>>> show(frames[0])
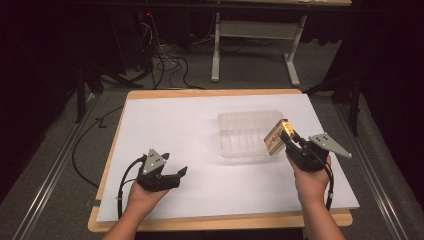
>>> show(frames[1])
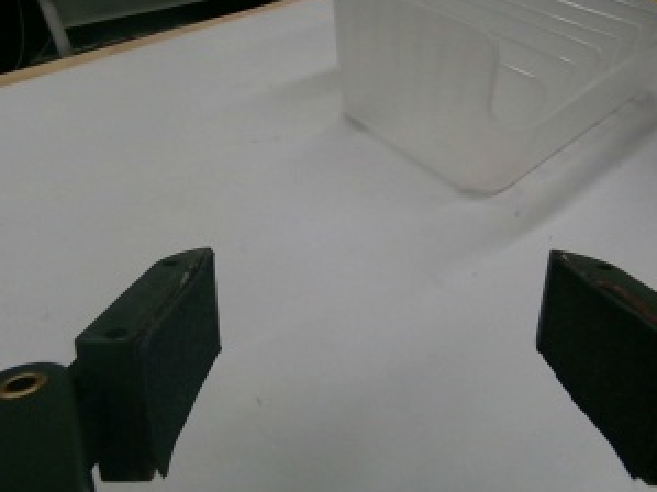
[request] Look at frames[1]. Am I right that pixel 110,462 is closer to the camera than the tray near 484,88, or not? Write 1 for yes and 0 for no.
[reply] 1
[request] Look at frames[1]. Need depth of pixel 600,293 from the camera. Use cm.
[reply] approximately 8.1 centimeters
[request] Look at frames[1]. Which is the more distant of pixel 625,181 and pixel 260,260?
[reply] pixel 625,181
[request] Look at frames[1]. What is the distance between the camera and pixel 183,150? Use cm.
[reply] approximately 30.2 centimeters
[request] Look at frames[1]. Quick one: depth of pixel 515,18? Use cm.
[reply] approximately 40.2 centimeters
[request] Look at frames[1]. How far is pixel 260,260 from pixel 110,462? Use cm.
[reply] approximately 17.0 centimeters
